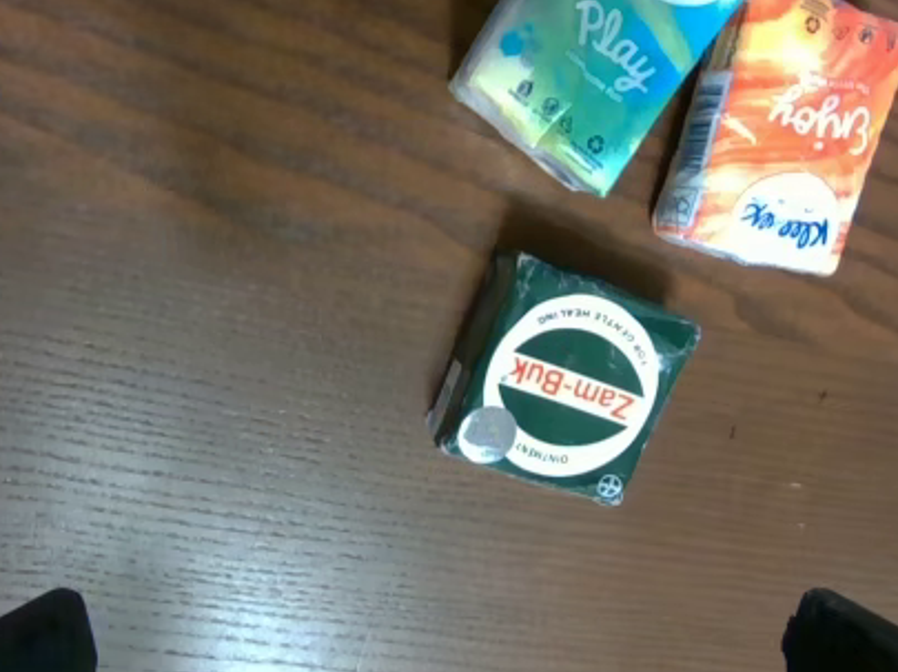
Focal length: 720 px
Filling the blank in 'the green pack at x=573, y=351 is to the ___ of the orange pack at x=799, y=78', which word makes it true, left or right?
Left.
Is the teal Play tissue pack at x=593, y=43's pixel column index in the image lower than the orange pack at x=799, y=78's?
Yes.
